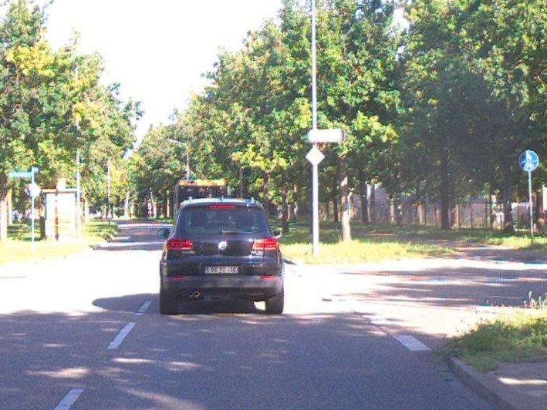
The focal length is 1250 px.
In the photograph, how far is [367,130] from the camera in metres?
46.1

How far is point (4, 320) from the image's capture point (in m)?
18.2

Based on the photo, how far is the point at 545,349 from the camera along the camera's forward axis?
12661 mm

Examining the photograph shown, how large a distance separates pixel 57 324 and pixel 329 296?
629 cm

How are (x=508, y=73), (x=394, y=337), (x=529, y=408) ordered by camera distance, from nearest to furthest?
(x=529, y=408) < (x=394, y=337) < (x=508, y=73)

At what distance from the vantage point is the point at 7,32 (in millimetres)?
46533

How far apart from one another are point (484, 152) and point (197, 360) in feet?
140

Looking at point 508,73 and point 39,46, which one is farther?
point 39,46

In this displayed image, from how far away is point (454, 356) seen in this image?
12976 mm

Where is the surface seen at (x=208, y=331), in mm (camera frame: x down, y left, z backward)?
(1525, 818, -15691)

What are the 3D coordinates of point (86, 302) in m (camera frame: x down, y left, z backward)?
(1.59, 3.19, -21.25)

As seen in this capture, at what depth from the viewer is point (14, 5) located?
4808cm

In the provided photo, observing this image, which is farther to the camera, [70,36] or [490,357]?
[70,36]

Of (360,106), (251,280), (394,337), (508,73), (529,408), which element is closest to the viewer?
(529,408)

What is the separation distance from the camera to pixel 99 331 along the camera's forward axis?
52.0 ft

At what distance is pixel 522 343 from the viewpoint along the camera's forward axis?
12911mm

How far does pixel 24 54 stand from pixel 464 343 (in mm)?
35948

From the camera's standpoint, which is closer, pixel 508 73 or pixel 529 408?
pixel 529 408

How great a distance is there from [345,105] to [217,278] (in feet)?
89.6

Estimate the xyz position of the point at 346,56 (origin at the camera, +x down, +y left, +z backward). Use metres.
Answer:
(-4.83, -2.47, -42.50)

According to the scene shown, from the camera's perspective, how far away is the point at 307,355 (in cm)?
1321

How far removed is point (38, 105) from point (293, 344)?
37631 mm

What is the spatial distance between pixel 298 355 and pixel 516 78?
1049 inches
